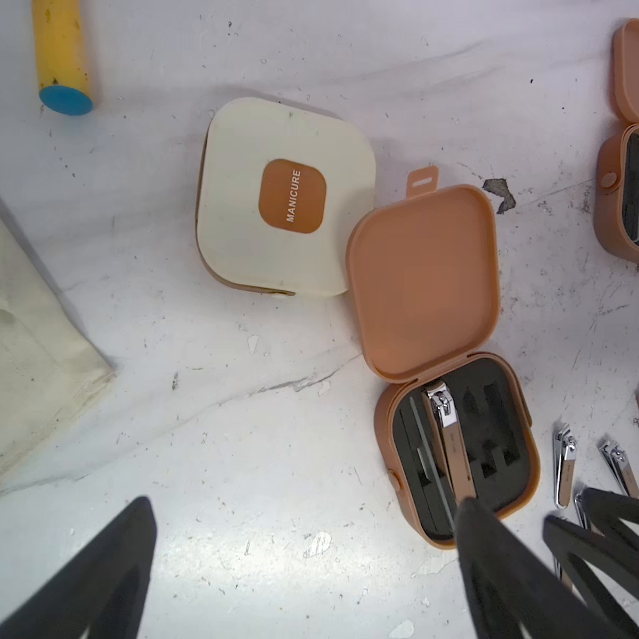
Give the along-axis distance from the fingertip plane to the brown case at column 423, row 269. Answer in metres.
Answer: 0.161 metres
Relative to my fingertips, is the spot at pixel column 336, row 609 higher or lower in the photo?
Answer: lower
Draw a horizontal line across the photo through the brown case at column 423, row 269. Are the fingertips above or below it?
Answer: below
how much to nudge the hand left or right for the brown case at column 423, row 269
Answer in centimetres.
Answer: right by 7.3 centimetres
